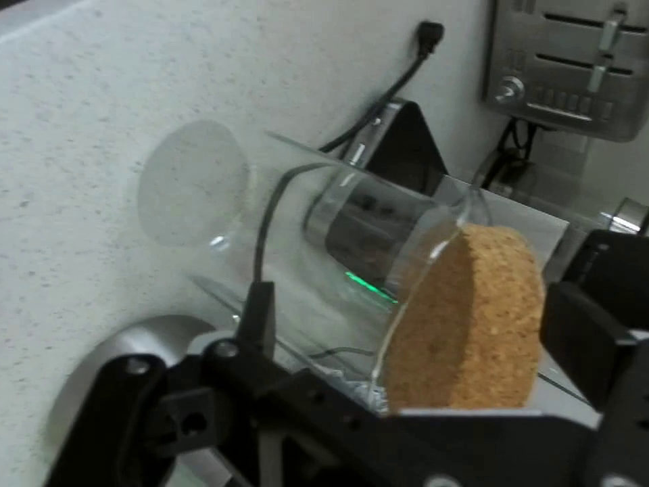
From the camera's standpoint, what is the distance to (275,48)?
0.363 m

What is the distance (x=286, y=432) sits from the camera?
9.0 centimetres

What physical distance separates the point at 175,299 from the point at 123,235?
0.270 feet

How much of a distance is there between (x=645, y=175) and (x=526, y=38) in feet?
1.551

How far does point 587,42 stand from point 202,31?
0.436 m

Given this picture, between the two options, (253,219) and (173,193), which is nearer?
(173,193)

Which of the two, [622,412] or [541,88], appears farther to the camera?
[541,88]

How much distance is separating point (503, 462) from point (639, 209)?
77.9cm

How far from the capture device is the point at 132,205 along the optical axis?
1.056ft

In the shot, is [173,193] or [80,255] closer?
[80,255]

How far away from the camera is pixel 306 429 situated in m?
0.084

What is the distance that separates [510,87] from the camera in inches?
24.86

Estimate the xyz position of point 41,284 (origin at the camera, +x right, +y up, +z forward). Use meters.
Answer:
(-0.170, -0.025, 0.294)

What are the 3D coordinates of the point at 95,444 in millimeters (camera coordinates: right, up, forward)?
(-39, -34, 84)

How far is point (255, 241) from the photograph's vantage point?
1.317 feet

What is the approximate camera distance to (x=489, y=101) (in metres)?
0.664

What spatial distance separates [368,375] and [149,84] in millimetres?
213

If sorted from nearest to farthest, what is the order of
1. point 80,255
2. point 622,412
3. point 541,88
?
point 622,412 → point 80,255 → point 541,88

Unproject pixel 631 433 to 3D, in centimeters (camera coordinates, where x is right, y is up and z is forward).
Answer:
(5.0, -3.1, 8.2)

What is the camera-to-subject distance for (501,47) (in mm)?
606

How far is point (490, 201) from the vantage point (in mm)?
573

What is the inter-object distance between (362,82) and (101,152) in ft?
0.850

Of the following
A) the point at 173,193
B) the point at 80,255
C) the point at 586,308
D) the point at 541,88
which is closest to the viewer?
the point at 586,308
